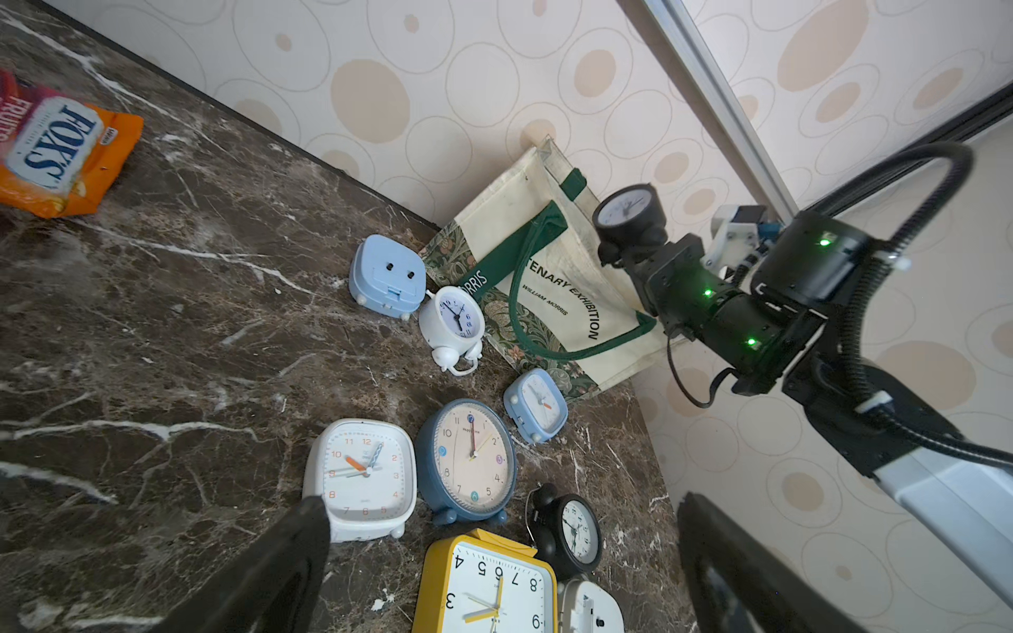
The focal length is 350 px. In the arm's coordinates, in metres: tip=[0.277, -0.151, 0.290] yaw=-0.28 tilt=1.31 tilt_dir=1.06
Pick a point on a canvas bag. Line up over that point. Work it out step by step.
Canvas bag: pixel (554, 284)
Going straight down, the gripper lands at: (243, 610)
Offset right in the image: about 0.183 m
Offset up in the image: about 0.312 m
Image right, in the arm's axes = (cos(yaw), sin(yaw)) = (cos(-0.28), sin(-0.28)) = (0.961, -0.276)
Image up, in the arm's axes = (-sin(yaw), cos(yaw)) = (0.276, 0.961)
Move = offset right * image right + offset up * image up = 0.183 * (0.961, -0.276) + 0.312 * (0.276, 0.961) = (0.262, 0.249) m
New position = tip + move = (0.277, -0.151) + (0.262, 0.249) = (0.539, 0.098) m
Distance to move = sqrt(0.262^2 + 0.249^2) = 0.361 m
Lined up before moving (within 0.02 m)? 0.361 >= 0.02, so no
